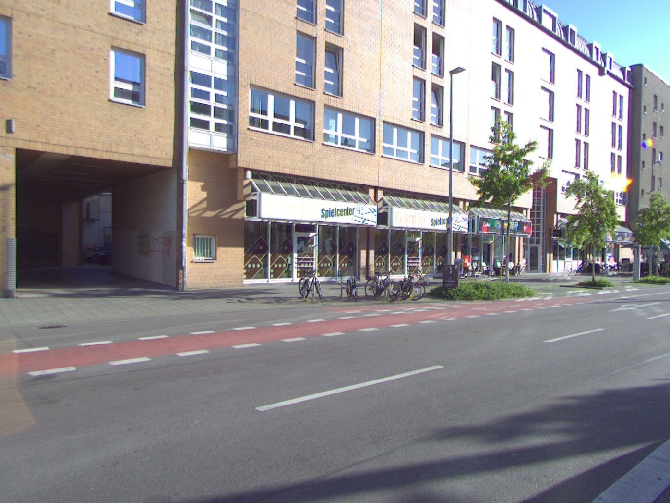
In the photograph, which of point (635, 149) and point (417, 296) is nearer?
point (417, 296)

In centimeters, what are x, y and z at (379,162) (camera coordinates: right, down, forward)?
(225, -432, 2401)

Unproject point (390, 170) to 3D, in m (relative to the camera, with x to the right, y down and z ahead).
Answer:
(2.87, -3.99, 24.59)

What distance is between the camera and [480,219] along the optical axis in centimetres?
2909

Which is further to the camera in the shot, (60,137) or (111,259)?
(111,259)

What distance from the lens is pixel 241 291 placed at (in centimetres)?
1745

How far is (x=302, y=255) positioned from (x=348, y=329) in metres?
12.2

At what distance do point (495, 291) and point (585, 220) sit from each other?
38.1 ft

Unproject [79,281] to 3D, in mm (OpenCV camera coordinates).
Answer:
(-9740, 1105, 18101)

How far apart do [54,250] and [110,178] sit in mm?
10863

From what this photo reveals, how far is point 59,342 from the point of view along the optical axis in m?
8.20

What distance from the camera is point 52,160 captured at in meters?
16.8

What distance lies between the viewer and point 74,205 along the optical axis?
1191 inches

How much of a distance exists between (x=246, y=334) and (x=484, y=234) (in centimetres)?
2932

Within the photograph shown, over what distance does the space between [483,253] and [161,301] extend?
23.2 m

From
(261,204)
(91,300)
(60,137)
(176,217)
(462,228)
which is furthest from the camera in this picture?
(462,228)

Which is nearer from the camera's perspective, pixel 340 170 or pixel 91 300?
pixel 91 300

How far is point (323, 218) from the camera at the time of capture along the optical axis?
21053 millimetres

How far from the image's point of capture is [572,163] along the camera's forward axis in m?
38.4

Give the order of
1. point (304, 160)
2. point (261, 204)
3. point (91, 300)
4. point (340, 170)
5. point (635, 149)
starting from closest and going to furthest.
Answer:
point (91, 300)
point (261, 204)
point (304, 160)
point (340, 170)
point (635, 149)

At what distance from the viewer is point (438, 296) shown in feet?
59.2

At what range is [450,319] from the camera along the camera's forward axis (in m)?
11.7

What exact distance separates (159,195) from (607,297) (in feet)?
60.0
